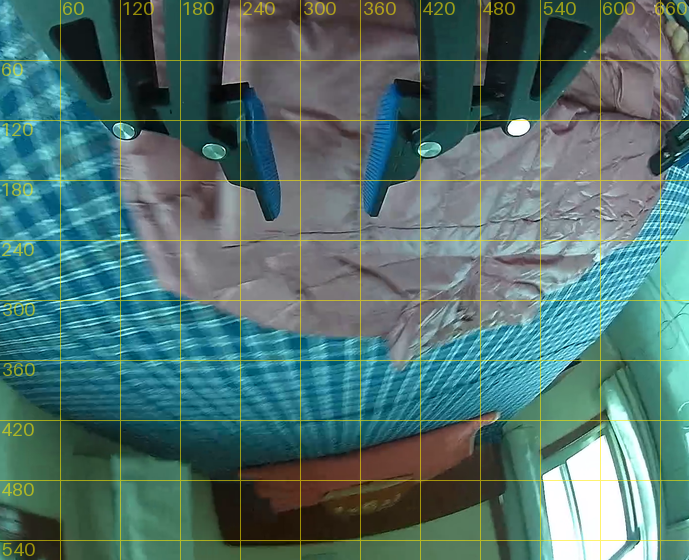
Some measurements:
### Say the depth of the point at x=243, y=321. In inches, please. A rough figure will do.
11 in

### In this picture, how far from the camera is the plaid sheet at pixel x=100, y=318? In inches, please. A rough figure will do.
10 in

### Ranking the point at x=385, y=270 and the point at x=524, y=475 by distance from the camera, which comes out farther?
the point at x=524, y=475

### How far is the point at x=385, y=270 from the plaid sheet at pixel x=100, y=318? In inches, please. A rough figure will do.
11 in

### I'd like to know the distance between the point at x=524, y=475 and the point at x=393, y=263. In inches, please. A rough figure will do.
66 in

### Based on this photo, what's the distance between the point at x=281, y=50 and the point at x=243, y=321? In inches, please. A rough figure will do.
10 in

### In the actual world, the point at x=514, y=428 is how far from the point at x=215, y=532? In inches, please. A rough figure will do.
64 in

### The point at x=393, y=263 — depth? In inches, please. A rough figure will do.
9 in

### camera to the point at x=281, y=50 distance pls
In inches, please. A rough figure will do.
4 in

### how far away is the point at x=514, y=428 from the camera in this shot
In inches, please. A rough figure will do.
54 in

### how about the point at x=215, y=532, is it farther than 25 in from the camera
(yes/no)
yes

